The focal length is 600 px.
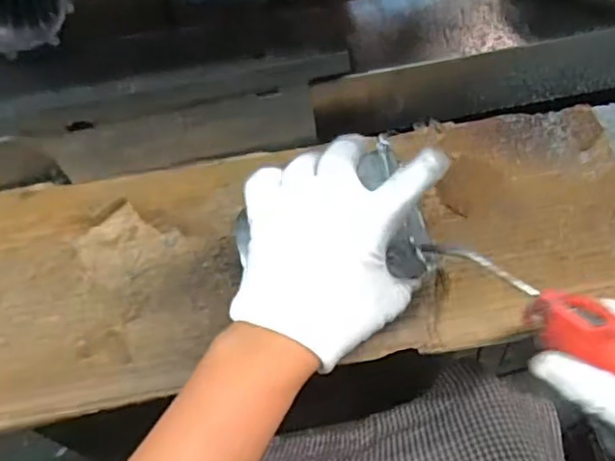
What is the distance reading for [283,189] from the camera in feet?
1.26

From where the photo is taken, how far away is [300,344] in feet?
1.14

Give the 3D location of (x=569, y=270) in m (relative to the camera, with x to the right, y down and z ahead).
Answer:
(0.206, 0.032, 0.447)

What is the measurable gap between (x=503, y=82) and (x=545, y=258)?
198 mm

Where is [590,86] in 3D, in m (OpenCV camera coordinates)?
(0.291, -0.149, 0.580)

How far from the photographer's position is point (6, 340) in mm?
492

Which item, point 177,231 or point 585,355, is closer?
point 585,355

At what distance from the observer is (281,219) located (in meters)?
0.38

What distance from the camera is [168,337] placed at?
18.78 inches

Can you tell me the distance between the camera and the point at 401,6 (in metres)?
0.57

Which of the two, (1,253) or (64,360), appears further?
(1,253)

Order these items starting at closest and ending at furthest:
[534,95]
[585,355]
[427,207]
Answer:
1. [585,355]
2. [427,207]
3. [534,95]

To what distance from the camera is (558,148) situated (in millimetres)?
514

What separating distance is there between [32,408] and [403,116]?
38.2 centimetres

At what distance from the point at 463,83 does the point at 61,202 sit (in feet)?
1.21

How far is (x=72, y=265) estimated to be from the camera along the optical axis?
1.717ft

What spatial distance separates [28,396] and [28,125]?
0.20m

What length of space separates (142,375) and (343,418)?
581 millimetres

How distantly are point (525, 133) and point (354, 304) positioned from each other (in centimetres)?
27.4

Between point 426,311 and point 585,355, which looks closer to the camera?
point 585,355

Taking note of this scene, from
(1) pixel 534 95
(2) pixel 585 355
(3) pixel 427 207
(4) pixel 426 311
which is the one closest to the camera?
(2) pixel 585 355

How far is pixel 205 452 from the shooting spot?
0.32 meters

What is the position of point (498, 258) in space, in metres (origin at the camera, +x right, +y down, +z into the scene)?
(0.153, 0.023, 0.462)
